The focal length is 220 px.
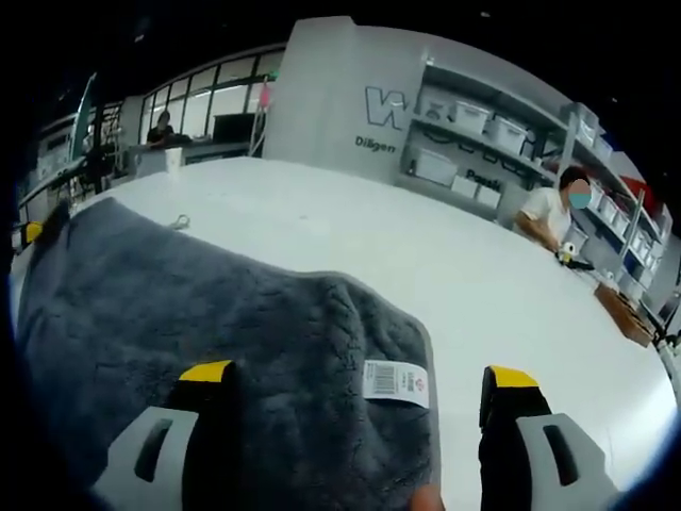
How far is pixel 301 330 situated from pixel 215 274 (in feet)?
0.344

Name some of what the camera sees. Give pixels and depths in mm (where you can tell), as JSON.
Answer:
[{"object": "table", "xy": [511, 309], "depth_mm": 253}, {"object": "towel", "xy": [160, 319]}, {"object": "white shirt", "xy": [551, 218]}, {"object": "white care label", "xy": [395, 382], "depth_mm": 133}]

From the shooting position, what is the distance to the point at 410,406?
0.390 feet

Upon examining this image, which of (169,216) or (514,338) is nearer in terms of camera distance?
(514,338)

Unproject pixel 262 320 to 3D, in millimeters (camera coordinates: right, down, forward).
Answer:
(-66, 42, 155)

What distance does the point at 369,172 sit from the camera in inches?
96.24

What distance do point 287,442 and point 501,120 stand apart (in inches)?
87.05

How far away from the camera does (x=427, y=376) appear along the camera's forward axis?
142mm

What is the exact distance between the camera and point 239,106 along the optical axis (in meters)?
2.855

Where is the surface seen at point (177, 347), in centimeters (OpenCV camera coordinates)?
(-11.9, 5.7, 11.2)

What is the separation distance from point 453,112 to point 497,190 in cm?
110.3

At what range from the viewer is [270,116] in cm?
227.6

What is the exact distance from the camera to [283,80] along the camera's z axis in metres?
2.025

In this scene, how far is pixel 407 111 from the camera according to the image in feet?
6.610

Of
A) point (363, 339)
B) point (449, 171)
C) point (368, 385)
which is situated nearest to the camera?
point (368, 385)

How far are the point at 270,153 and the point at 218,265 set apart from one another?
2.920 metres

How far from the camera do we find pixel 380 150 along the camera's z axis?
2301 millimetres

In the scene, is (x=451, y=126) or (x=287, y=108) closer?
(x=451, y=126)
